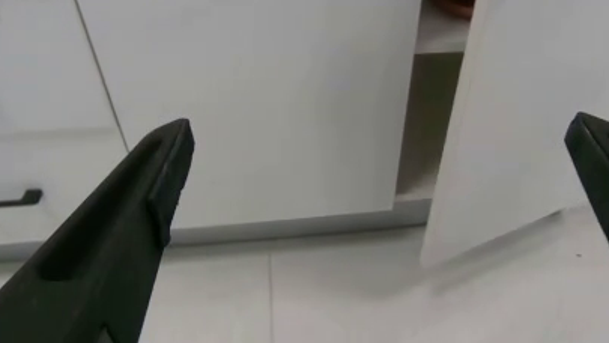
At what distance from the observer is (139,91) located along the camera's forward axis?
2.052 ft

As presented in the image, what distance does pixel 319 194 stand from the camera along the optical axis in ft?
2.486

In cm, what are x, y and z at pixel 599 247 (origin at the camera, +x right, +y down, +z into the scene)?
(53.6, 13.9, 85.5)

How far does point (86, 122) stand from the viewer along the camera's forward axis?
65.3cm

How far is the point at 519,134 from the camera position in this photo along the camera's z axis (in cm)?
64.9

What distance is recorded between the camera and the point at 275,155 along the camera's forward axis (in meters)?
0.703

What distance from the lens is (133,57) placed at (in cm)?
59.5

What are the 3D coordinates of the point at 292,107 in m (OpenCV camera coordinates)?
(-0.015, -0.083, 0.650)

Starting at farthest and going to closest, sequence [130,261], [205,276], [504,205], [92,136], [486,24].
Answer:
[205,276] → [504,205] → [92,136] → [486,24] → [130,261]

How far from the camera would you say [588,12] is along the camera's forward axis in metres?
0.563

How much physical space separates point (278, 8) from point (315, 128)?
0.576 ft

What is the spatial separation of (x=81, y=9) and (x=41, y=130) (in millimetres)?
185

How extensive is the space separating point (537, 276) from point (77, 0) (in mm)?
788

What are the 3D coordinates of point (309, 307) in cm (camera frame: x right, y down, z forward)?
(0.8, 21.9, 79.8)

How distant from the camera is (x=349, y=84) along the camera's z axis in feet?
2.069

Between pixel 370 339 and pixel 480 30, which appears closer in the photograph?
pixel 480 30

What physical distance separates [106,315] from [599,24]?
667mm

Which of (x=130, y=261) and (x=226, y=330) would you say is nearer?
(x=130, y=261)

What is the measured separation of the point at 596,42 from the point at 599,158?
0.596 metres

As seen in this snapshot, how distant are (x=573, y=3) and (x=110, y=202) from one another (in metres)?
0.604

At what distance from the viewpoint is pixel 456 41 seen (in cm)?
64.3

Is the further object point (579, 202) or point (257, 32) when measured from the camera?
point (579, 202)

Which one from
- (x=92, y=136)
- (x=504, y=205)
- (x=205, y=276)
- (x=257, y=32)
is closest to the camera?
(x=257, y=32)
